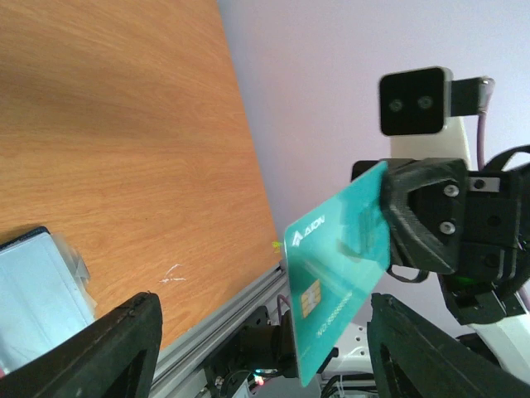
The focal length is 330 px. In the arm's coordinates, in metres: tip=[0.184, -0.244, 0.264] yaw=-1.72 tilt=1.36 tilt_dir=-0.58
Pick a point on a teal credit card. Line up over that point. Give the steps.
Teal credit card: at (337, 246)
Going straight down, the gripper lands: left of the picture
Gap right in the picture ~ 0.024 m
Gap up in the picture ~ 0.029 m
Picture right, in the arm's axes = (cos(yaw), sin(yaw)) = (cos(-1.72), sin(-1.72)) = (-0.149, -0.989)
Picture up, in the arm's axes = (-sin(yaw), cos(yaw)) = (0.989, -0.149)
Move = gap right * picture right + gap up * picture up = 0.024 * (-0.149, -0.989) + 0.029 * (0.989, -0.149) = (0.025, -0.028) m
New position = tip + move = (0.184, -0.244) + (0.025, -0.028) = (0.209, -0.272) m
Length of the move = sqrt(0.025**2 + (-0.028)**2) = 0.038 m
Lined up to begin with (within 0.02 m)? 0.038 >= 0.02, so no
